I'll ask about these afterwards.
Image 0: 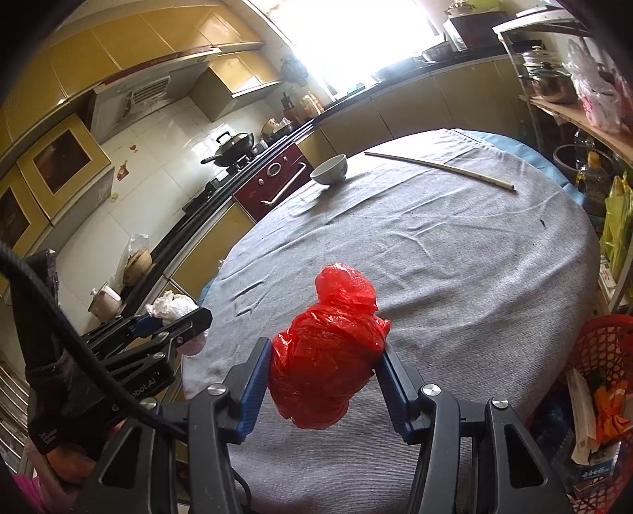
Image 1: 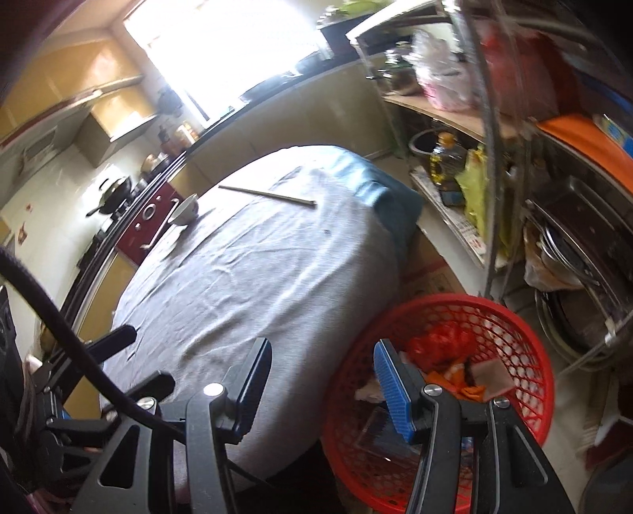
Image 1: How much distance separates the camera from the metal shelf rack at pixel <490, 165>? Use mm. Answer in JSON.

{"answer_mm": 342}

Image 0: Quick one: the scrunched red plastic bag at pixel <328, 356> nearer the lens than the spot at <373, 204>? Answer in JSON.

{"answer": true}

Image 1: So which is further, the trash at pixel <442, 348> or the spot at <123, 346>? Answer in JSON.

{"answer": "trash at pixel <442, 348>"}

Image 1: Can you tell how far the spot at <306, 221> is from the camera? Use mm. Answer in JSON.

{"answer_mm": 357}

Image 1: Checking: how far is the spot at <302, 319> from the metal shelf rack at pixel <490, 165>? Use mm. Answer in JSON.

{"answer_mm": 437}

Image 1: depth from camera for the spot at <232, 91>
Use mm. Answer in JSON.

{"answer_mm": 1543}

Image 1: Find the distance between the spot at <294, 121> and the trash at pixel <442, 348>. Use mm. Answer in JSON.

{"answer_mm": 1535}

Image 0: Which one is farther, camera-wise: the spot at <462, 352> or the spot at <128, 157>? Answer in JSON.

{"answer": "spot at <128, 157>"}

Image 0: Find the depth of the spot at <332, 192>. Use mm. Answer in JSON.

{"answer_mm": 608}

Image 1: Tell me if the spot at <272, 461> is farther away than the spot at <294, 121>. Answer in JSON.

{"answer": false}

